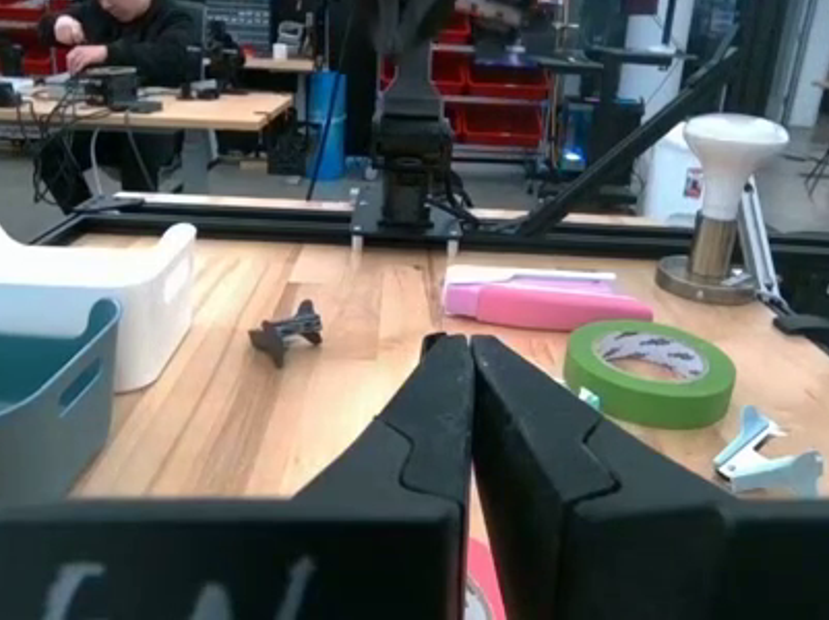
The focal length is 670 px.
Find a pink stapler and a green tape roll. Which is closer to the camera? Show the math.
Pink stapler: at (522, 298), depth ≈ 57.4 cm
Green tape roll: at (683, 401), depth ≈ 44.2 cm
Depths: 44.2 < 57.4
Answer: green tape roll
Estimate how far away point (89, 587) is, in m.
0.035
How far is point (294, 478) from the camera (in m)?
0.374
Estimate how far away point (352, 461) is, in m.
0.066
